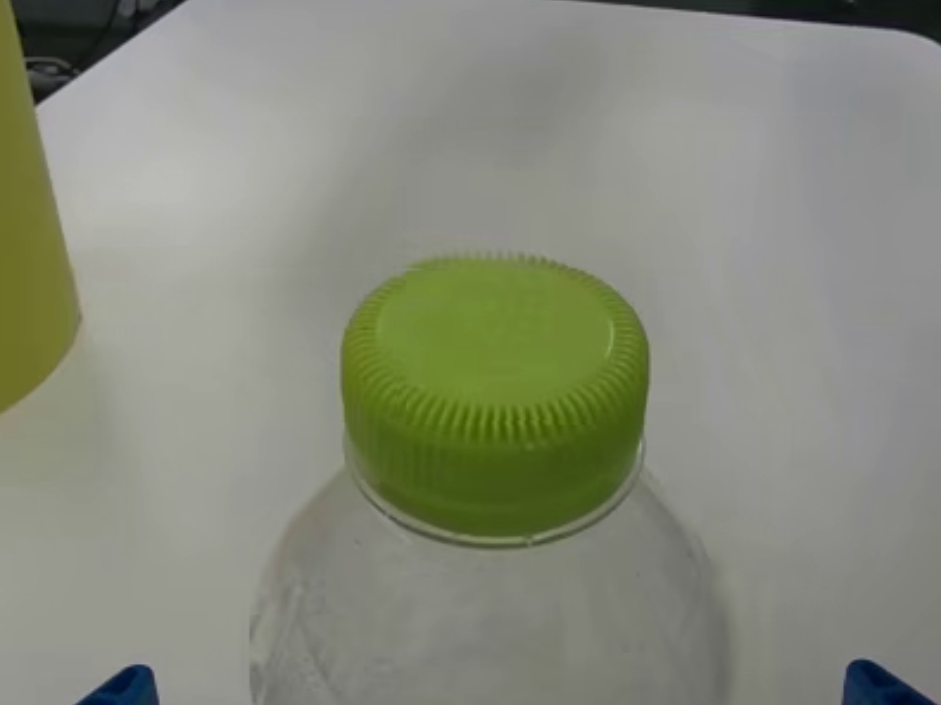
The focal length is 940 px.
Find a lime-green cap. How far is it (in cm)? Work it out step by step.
Pixel: (495, 390)
Edge pixels: (343, 398), (647, 398)
Span in pixels = 647 - 343 = 304 px
Actual span ≈ 2.9 cm
Depth = focal length · actual span / span in pixels = 940 · 2.9 / 304 = 9.0 cm
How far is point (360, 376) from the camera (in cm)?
8.7
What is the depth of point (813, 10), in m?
2.967
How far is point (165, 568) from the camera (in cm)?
32.9
